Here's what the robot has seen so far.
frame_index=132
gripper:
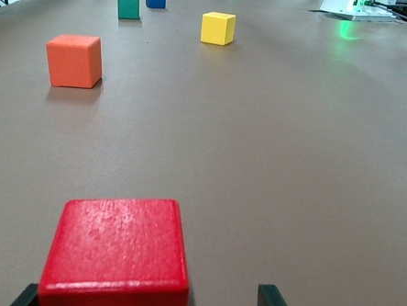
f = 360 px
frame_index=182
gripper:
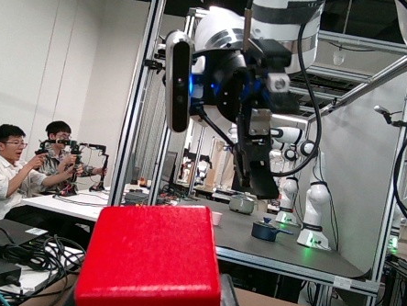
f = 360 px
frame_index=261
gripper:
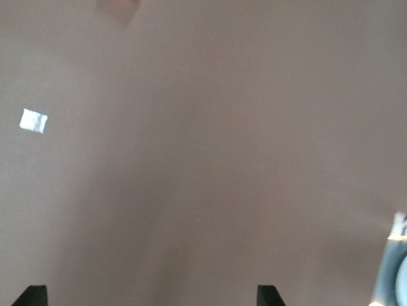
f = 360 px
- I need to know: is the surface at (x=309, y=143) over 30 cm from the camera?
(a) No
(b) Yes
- b
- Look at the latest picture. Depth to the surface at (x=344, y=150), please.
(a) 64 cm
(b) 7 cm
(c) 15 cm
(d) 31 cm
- a
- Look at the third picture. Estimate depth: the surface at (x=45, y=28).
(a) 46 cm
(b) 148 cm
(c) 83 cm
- a
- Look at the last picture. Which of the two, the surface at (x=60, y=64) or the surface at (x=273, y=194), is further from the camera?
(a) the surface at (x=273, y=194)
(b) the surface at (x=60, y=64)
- a
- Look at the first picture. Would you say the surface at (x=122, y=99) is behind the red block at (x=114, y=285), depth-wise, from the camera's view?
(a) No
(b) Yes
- b
